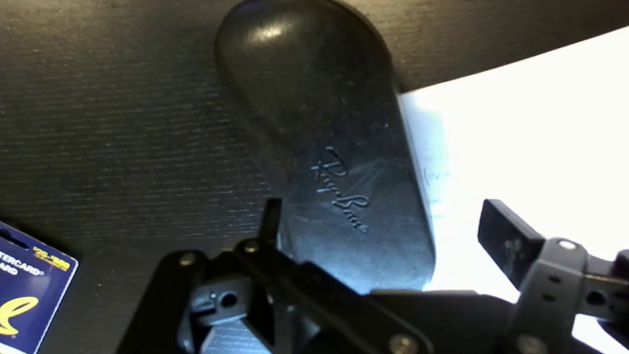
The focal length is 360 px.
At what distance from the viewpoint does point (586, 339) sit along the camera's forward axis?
0.238 meters

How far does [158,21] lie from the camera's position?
0.593 ft

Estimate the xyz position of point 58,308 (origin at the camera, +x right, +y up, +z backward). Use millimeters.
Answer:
(-182, -92, -254)

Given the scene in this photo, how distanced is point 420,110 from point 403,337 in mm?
137

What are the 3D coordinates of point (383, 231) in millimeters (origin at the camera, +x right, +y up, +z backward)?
(32, -25, -172)

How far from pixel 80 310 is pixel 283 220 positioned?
18.6 cm

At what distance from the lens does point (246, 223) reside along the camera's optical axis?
223mm

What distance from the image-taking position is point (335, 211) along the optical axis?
169mm

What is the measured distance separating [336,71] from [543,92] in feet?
0.357

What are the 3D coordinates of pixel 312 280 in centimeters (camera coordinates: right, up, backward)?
(-0.1, -2.6, -9.2)

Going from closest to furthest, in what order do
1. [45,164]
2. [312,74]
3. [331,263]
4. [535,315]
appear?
[535,315]
[312,74]
[331,263]
[45,164]

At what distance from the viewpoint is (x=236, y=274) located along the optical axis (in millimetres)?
110

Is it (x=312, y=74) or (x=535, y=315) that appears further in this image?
(x=312, y=74)

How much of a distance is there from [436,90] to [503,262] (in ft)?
0.289

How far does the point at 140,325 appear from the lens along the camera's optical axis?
0.083m

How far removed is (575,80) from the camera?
6.91 inches

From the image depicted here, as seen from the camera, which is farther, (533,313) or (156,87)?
(156,87)

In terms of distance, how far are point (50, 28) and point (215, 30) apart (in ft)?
0.277

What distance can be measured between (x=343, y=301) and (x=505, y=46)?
0.151 metres

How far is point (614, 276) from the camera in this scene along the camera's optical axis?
0.110m

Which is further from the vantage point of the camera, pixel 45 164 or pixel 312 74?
pixel 45 164

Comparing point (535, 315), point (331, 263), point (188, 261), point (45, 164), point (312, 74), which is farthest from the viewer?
point (45, 164)

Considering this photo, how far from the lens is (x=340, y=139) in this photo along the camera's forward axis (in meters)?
0.156
